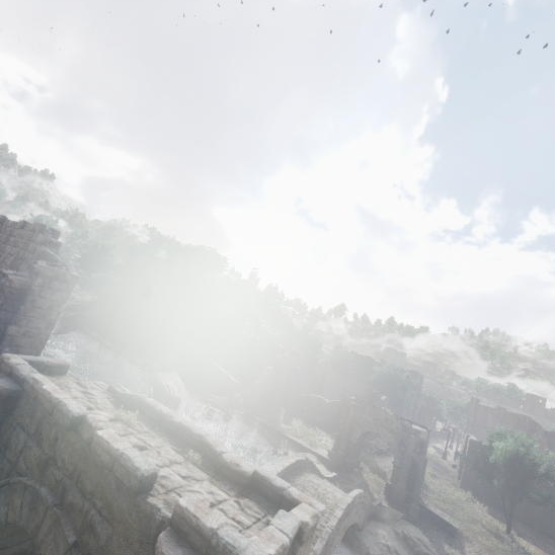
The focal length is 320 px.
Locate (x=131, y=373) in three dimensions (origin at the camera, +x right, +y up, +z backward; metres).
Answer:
(-18.24, -11.92, -39.39)

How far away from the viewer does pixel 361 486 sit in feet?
96.8

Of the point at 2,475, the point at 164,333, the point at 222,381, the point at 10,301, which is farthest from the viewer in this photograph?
the point at 164,333

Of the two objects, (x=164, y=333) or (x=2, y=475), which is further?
(x=164, y=333)

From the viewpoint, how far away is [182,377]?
138ft

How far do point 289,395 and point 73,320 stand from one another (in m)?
34.7

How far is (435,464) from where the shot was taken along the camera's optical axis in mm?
50308

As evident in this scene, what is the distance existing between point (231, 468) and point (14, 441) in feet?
14.9

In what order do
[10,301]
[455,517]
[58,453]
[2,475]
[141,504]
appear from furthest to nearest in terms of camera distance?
[455,517]
[10,301]
[2,475]
[58,453]
[141,504]

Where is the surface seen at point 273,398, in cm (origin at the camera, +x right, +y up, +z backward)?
(-61, -1542, -4154)

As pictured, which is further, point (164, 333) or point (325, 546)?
point (164, 333)

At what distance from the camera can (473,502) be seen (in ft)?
120

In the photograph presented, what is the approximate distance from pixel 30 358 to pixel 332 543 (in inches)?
620

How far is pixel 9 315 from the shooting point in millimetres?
10544

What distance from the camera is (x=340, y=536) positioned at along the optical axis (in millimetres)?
16872

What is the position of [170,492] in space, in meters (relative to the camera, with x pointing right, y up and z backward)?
(-1.73, -3.45, -5.17)

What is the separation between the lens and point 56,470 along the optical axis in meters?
5.69

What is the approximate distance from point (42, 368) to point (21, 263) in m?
6.75

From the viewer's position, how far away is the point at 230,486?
20.0 feet

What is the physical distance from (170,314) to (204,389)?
50.4ft

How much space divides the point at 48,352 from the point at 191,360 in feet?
57.1

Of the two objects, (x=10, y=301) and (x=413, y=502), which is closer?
(x=10, y=301)

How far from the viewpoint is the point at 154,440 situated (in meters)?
6.83
